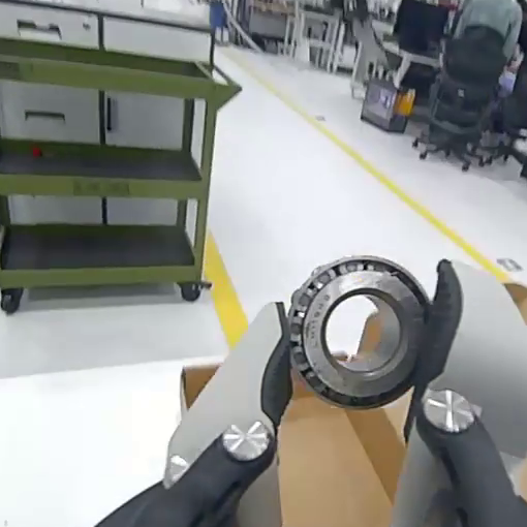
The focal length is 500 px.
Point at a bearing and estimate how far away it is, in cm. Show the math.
Pixel: (309, 341)
Endpoints: (337, 405), (369, 256)
Size in the image = sqrt((369 - 337)^2 + (405 - 256)^2) = 152 px
Physical size: about 4.0 cm
Distance from the camera = focal length * physical size / size in the image = 500 * 4.0 / 152 = 13.2 cm
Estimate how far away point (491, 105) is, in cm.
376.2
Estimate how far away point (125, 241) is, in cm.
183.8
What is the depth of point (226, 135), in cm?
350.1
